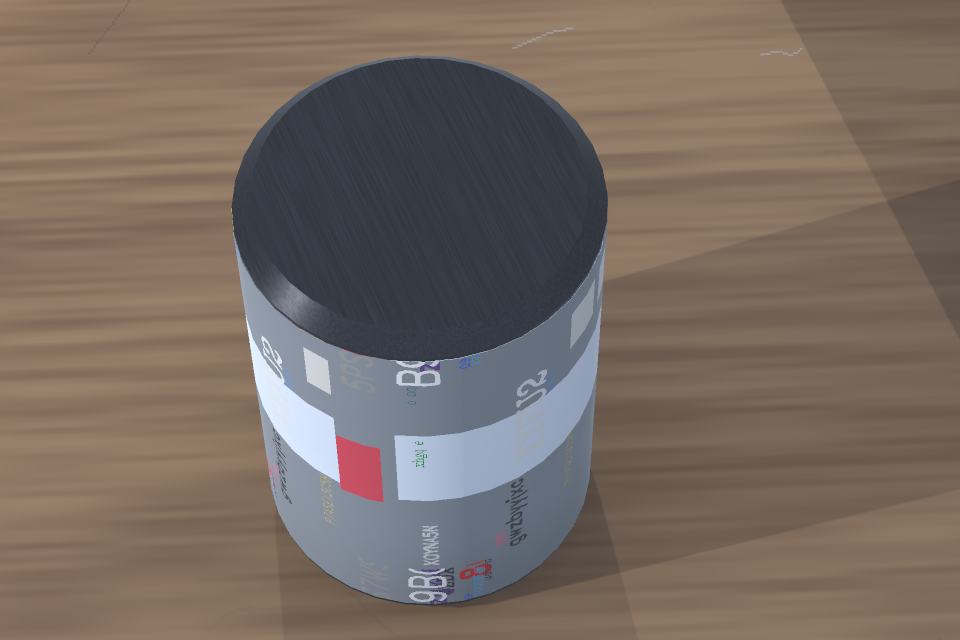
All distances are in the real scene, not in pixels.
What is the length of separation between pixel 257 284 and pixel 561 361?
0.063 meters

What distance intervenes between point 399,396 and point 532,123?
0.062 meters

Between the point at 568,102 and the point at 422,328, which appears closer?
the point at 422,328

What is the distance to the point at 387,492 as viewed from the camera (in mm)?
502

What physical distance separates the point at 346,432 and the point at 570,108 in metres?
0.167

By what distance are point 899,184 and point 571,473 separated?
0.137m

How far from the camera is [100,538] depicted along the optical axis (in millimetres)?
557

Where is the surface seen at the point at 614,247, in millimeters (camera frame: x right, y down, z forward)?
(33, -18, 602)

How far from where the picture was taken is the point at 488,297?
0.461 m

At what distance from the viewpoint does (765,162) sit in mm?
616

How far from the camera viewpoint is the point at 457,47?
63.8cm

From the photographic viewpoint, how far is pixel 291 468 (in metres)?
0.519

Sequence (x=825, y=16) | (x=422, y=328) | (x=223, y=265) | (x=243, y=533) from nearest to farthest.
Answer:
(x=422, y=328)
(x=243, y=533)
(x=223, y=265)
(x=825, y=16)

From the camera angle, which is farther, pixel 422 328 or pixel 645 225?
pixel 645 225

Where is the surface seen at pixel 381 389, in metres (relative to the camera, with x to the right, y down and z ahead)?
(-0.019, 0.013, 0.468)

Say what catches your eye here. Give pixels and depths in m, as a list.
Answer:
- can (424,322): 0.458 m

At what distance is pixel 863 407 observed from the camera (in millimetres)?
576

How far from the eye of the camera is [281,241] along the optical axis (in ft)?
1.536
